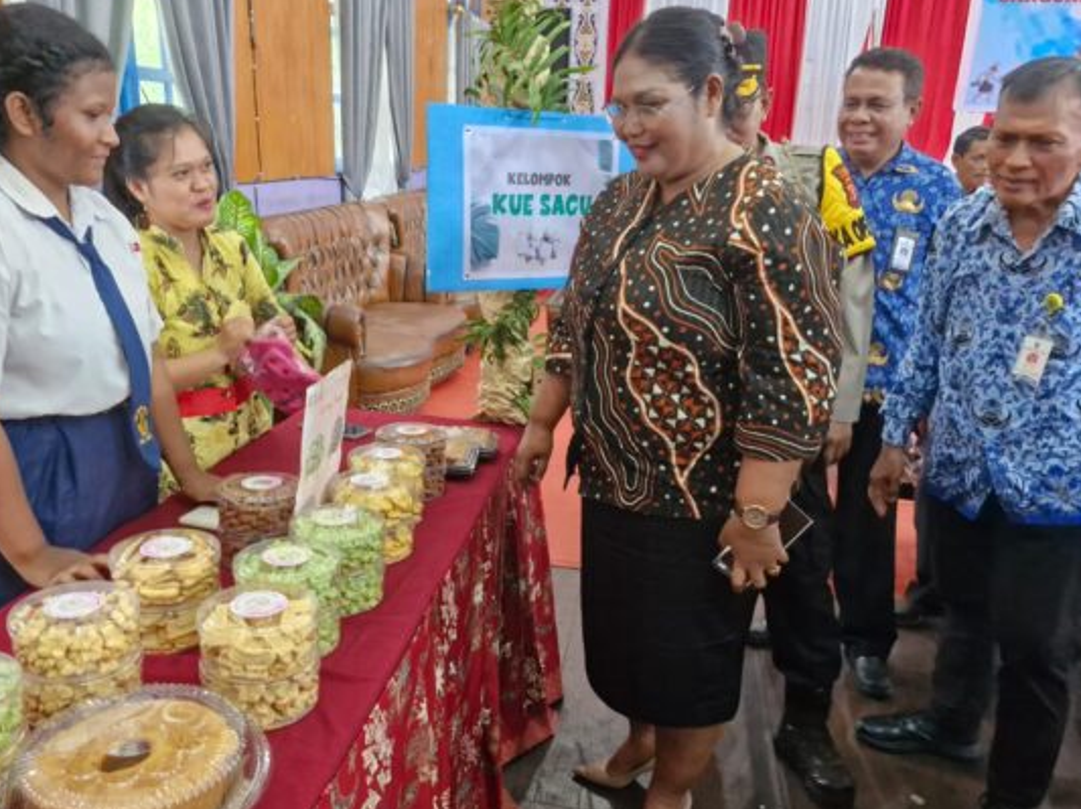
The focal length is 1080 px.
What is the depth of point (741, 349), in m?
1.672
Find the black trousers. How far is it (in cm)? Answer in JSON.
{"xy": [1023, 629], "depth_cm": 198.3}
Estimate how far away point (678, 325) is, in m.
1.663
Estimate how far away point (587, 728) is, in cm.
254.0
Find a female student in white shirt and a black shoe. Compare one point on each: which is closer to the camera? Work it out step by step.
Female student in white shirt: pixel (35, 321), depth ~ 160.1 cm
Black shoe: pixel (913, 737), depth ~ 248.5 cm
Depths: 160.1 < 248.5
Closer: female student in white shirt
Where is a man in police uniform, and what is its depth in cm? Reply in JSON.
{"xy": [814, 548], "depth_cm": 224.9}
